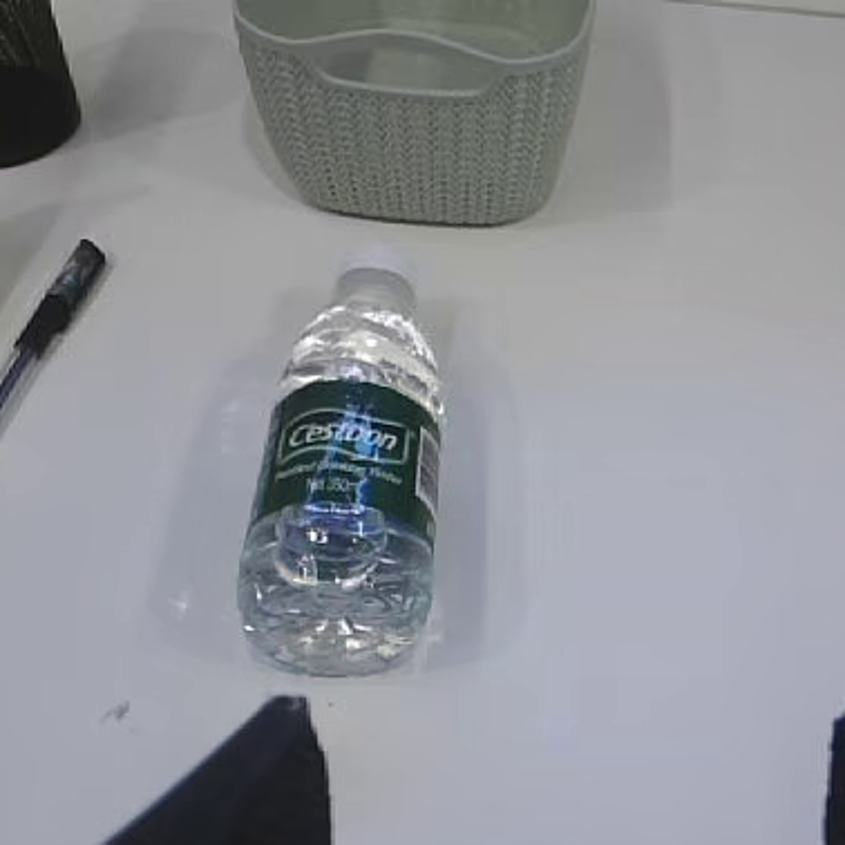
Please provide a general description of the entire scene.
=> A clear plastic bottle with a dark green label lies on a white surface, with a grey-green woven-pattern basket behind it. A pen lies to the left, and part of a dark container is visible in the upper left corner. The dark tips of a gripper appear along the lower edge of the view.
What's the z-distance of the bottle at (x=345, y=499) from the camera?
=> 13.4 in.
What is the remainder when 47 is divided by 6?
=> Five
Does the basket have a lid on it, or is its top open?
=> Its top is open
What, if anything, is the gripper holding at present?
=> Nothing
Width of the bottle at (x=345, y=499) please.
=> 2.2 in.
